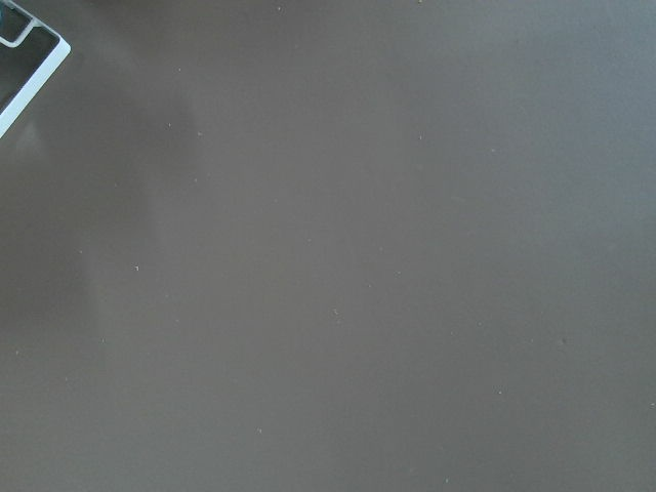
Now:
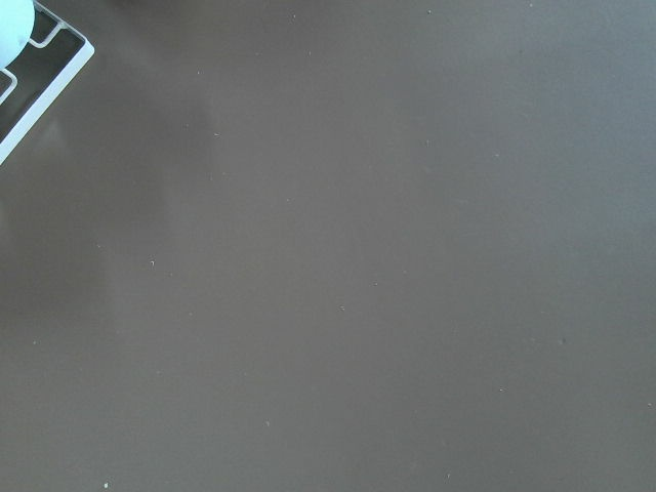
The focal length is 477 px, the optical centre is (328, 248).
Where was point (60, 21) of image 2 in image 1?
[33, 18]
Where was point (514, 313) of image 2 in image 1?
[512, 313]
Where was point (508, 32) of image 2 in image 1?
[503, 20]
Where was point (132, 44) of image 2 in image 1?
[110, 41]
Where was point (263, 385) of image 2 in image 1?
[254, 393]
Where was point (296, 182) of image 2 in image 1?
[284, 183]
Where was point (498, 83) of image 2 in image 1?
[493, 74]
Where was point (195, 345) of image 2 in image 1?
[183, 354]
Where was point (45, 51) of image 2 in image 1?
[18, 51]
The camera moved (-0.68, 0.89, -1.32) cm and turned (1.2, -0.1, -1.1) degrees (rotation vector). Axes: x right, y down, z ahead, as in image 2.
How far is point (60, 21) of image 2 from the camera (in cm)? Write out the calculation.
In image 1: (33, 18)
Lens distortion: small
Corrected for the turn = (33, 18) rotated by (-1.2, 0.1, 1.1) degrees = (41, 25)
Shift in x = 41 − 60 = -19 px
Pixels from centre = 41 − 328 = -287 px
Depth = (focal length × move right − pixels from centre × move ahead) / shift = (477 × (-0.68) − (-287) × (-1.32)) / (-19) = (-324.36 − 378.84) / (-19) = -703.2 / (-19) = 37.0 cm
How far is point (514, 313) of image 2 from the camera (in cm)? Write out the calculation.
In image 1: (512, 313)
Lens distortion: small
Corrected for the turn = (512, 313) rotated by (-1.2, 0.1, 1.1) degrees = (512, 327)
Shift in y = 327 − 313 = 14 px
Pixels from centre = 327 − 248 = 79 px
Depth = (focal length × move down − pixels from centre × move ahead) / shift = (477 × 0.89 − 79 × (-1.32)) / 14 = (424.53 − (-104.28)) / 14 = 528.81 / 14 = 37.8 cm
